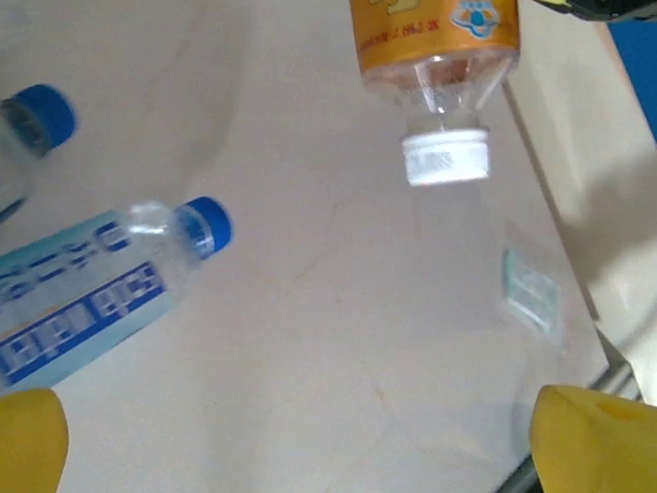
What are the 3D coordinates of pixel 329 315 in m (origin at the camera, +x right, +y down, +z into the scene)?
(0.000, 0.049, 0.388)

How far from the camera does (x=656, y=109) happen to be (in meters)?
0.697

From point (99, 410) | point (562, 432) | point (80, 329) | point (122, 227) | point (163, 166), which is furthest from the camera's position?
point (163, 166)

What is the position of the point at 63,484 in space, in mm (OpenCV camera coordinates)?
(-122, 109, 240)

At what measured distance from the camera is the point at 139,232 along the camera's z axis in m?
0.240

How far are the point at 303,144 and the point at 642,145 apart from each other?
521mm

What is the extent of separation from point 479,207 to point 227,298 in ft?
1.174

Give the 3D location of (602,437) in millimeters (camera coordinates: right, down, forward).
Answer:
(38, 27, 78)

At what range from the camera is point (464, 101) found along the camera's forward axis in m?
0.189

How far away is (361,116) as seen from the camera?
1.596ft

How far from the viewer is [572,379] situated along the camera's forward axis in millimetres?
631

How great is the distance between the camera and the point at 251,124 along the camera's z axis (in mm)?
386

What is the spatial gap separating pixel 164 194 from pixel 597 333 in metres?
0.621

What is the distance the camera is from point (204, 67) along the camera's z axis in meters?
0.369

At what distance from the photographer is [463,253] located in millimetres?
542

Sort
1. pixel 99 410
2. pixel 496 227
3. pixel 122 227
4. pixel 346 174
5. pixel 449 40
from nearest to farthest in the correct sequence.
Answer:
pixel 449 40 → pixel 122 227 → pixel 99 410 → pixel 346 174 → pixel 496 227

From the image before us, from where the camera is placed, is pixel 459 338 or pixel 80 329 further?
pixel 459 338

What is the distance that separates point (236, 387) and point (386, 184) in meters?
0.241

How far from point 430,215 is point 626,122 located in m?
0.380

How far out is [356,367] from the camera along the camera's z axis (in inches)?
15.51

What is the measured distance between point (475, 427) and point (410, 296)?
12.7 cm

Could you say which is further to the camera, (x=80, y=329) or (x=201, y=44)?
(x=201, y=44)

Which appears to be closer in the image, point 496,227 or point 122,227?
point 122,227
